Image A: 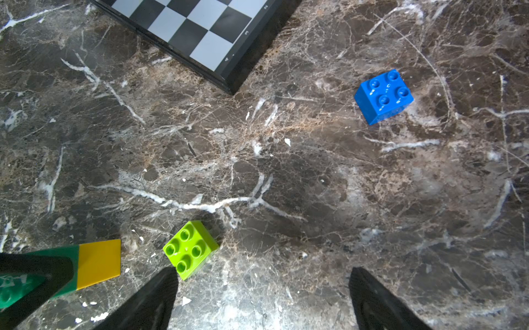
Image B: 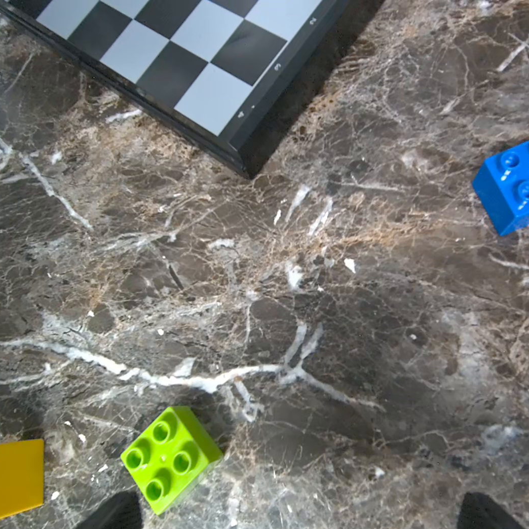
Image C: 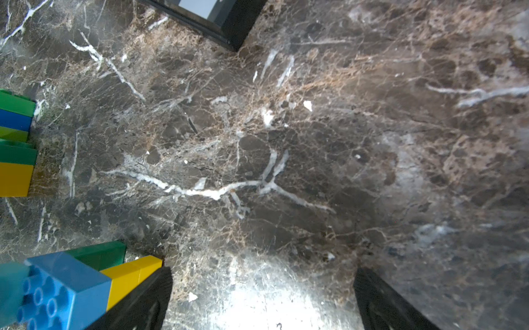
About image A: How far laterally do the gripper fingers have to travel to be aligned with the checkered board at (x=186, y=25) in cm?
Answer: Roughly 8.0 centimeters to the left for the checkered board at (x=186, y=25).
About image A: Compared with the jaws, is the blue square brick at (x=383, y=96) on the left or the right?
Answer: Right, that's it.
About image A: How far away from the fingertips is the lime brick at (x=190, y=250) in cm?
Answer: Looks like 8.3 centimeters.
